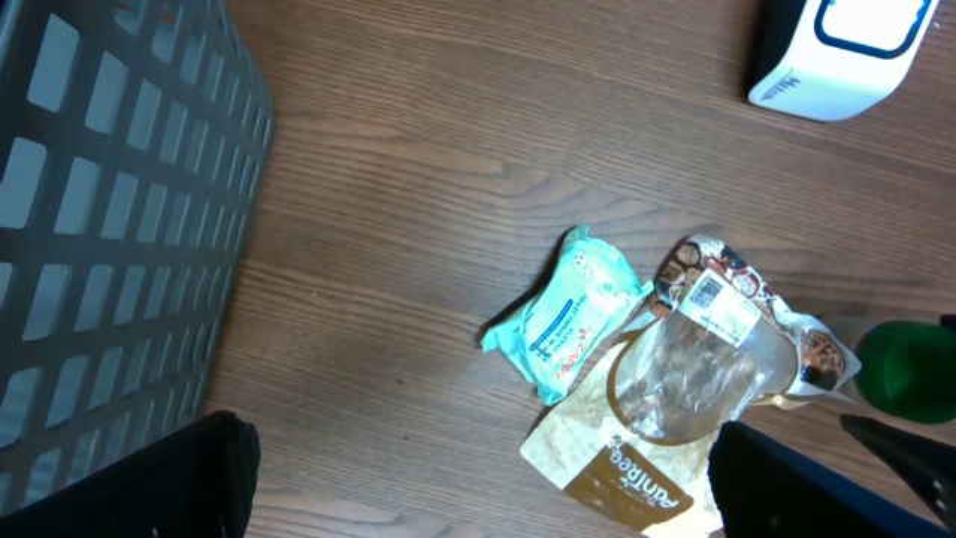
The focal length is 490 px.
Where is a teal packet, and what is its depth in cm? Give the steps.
Position in the image: (553, 331)
Edge pixels: (520, 371), (619, 251)
Span in the image = sqrt((619 - 520)**2 + (371 - 251)**2) = 156 px
True span ~ 11.7 cm
Depth = focal length * true span / span in the image = 490 * 11.7 / 156 = 36.8 cm
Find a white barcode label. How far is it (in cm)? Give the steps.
Position in the image: (714, 305)
Edge pixels: (707, 329), (735, 289)
Span in the image = sqrt((735 - 707)**2 + (329 - 289)**2) = 49 px
True span ~ 3.8 cm
Depth = focal length * true span / span in the image = 490 * 3.8 / 49 = 38.0 cm
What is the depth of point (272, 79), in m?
0.377
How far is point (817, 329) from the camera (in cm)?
35.7
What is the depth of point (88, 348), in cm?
19.4
